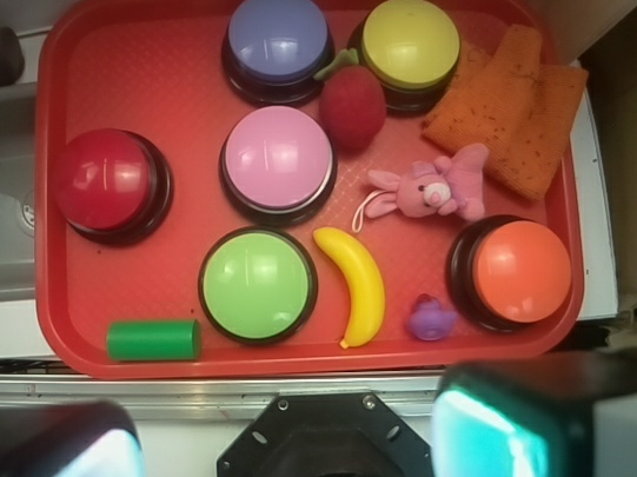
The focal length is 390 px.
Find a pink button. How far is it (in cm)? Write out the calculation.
Location: (277, 159)
Opposite edges: (228, 136), (330, 187)
Size in pixels = √((330 − 228)² + (187 − 136)²) = 114 px
Real size ≈ 8.0 cm
Distance from the camera = focal length × real size / size in pixels = 390 × 8.0 / 114 = 27.4 cm
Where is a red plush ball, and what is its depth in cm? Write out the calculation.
Location: (355, 106)
Opposite edges: (326, 66), (373, 138)
Size in pixels = √((373 − 326)² + (138 − 66)²) = 86 px
Real size ≈ 6.2 cm
Distance from the camera = focal length × real size / size in pixels = 390 × 6.2 / 86 = 28.1 cm
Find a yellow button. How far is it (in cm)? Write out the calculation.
Location: (411, 42)
Opposite edges: (359, 54), (459, 54)
Size in pixels = 459 − 359 = 100 px
Real size ≈ 7.4 cm
Distance from the camera = focal length × real size / size in pixels = 390 × 7.4 / 100 = 28.9 cm
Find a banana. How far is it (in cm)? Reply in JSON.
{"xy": [358, 280], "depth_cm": 27.7}
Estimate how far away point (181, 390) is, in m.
0.290
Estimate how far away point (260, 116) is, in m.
0.269
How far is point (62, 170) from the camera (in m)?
0.271
